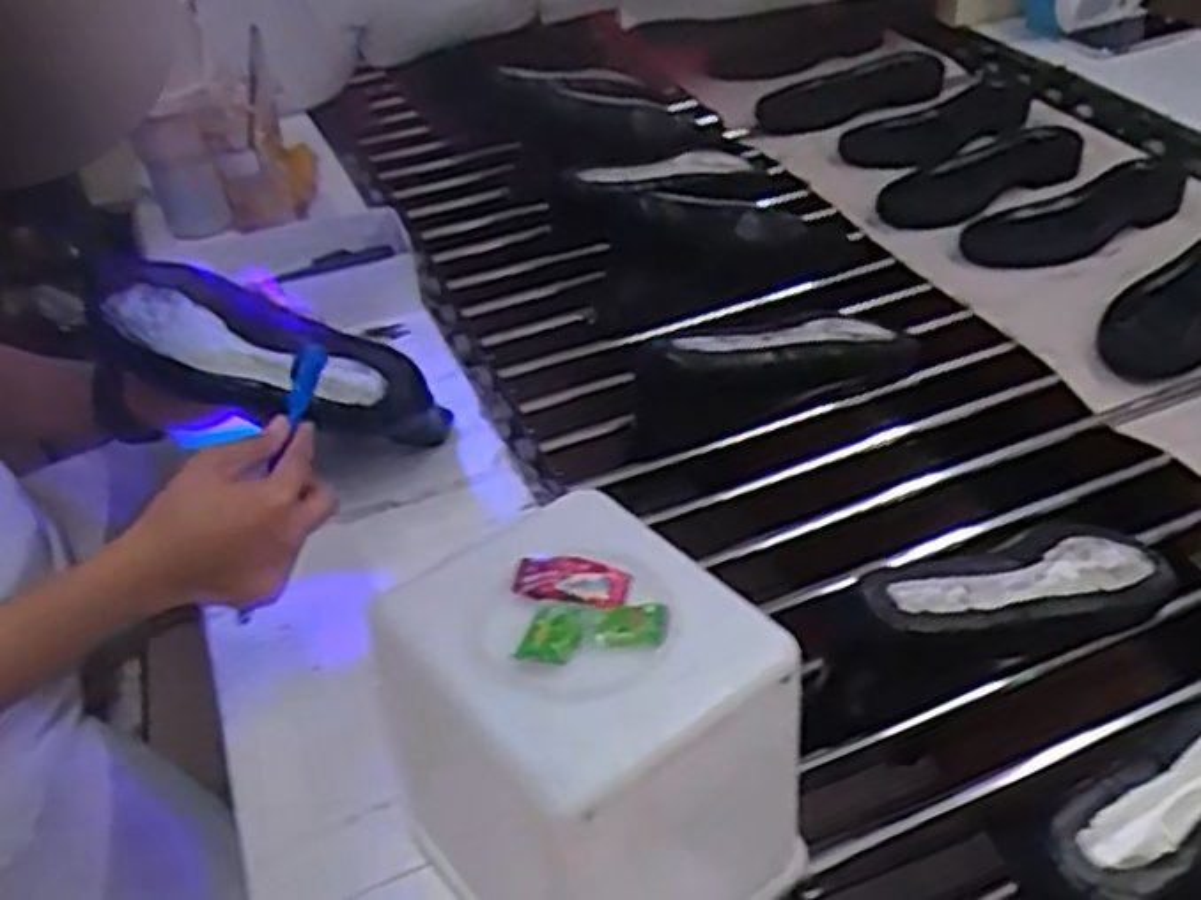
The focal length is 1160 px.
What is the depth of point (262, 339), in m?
0.782
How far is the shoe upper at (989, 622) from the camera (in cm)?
70.0
